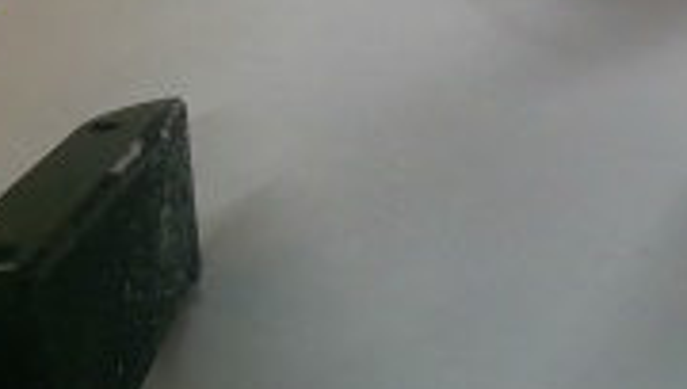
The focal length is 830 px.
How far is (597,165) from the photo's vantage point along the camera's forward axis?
4.21 inches

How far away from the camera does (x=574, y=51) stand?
0.374ft

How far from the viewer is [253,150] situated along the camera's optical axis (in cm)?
11.1

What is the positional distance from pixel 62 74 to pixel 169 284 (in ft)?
0.134

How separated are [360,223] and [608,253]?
0.031m

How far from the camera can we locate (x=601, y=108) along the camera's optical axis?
110 mm

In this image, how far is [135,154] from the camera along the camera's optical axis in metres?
0.080

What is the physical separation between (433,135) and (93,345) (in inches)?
2.13

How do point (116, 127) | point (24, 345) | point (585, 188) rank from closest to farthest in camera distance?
point (24, 345) < point (116, 127) < point (585, 188)

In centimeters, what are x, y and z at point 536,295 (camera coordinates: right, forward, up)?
(2.4, 10.1, -1.2)

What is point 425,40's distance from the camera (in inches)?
4.59

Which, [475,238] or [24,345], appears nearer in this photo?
[24,345]

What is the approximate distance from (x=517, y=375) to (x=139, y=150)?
0.050 meters

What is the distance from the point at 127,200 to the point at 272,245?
0.031m

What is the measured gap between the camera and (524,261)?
0.103 metres

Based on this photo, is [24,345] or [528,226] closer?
[24,345]

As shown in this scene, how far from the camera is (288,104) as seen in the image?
0.114 meters

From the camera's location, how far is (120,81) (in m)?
0.117

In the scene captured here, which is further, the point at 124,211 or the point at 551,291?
the point at 551,291

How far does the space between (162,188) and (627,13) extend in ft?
0.235

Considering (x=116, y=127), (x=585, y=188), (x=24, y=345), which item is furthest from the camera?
(x=585, y=188)

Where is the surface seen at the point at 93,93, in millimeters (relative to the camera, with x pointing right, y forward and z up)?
(-34, 116, 14)

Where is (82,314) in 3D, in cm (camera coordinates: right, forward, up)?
(-2.1, 7.0, -0.9)
